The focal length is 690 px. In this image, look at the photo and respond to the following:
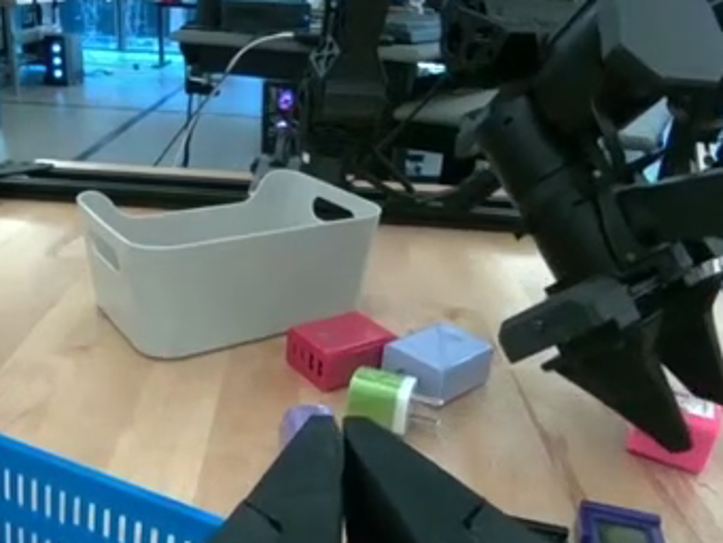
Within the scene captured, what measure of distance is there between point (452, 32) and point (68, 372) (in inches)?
13.06

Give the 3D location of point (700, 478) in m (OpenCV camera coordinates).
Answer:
(0.195, 0.121, 0.417)

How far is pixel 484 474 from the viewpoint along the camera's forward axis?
39.7cm

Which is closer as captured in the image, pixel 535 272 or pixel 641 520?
pixel 641 520

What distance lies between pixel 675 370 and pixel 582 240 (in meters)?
0.109

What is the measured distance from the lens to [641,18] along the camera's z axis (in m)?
0.351

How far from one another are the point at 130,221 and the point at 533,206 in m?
0.335

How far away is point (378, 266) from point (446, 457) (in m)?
0.324

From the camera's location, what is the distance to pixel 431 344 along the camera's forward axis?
0.481 metres

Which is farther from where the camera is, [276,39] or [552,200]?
[276,39]

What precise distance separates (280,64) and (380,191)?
0.523 meters

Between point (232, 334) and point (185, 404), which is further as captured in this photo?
point (232, 334)

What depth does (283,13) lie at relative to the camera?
4.406 ft

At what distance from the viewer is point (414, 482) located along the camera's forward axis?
80 millimetres

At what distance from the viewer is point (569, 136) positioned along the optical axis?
0.383 metres

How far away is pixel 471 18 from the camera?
42.0cm

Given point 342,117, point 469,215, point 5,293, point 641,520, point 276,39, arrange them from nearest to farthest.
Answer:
point 641,520 → point 5,293 → point 342,117 → point 469,215 → point 276,39

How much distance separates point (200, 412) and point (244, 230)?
0.846 feet

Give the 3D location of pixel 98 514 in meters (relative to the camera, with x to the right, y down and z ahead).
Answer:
(-0.107, 0.099, 0.264)

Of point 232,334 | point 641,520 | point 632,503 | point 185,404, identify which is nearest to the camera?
point 641,520

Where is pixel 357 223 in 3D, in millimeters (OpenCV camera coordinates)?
(-5, -35, 530)

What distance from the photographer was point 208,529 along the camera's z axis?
0.817 feet

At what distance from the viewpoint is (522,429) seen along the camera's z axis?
44.5 cm
